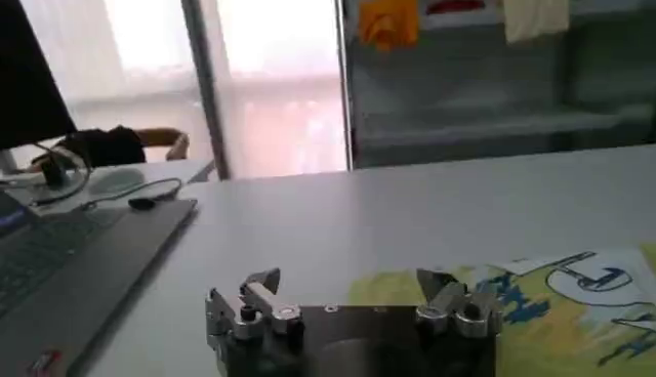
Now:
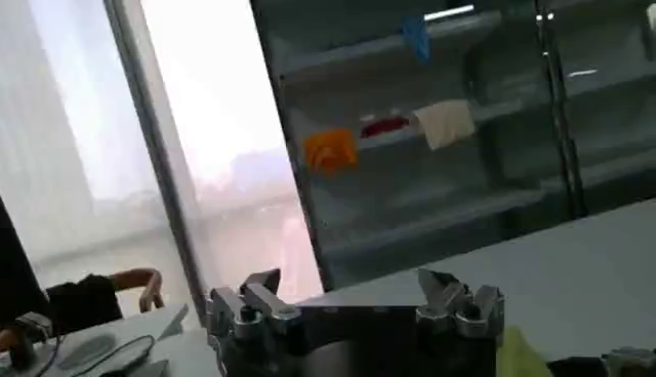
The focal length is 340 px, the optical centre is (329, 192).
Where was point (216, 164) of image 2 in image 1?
[255, 28]
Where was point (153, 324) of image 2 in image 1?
[180, 170]
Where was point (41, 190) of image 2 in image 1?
[69, 26]
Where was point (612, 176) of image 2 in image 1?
out of view
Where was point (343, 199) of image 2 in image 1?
[388, 90]
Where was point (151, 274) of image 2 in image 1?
[178, 135]
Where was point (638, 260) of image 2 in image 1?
out of view
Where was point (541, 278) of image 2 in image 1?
[634, 188]
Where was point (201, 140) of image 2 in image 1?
out of view
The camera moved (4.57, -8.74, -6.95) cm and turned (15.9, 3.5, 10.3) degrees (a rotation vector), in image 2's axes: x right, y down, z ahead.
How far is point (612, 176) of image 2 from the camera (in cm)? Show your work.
In image 1: out of view, so can't triangulate
Depth ≈ 132.6 cm
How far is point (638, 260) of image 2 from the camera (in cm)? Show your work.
In image 1: out of view, so can't triangulate
Depth ≈ 52.5 cm
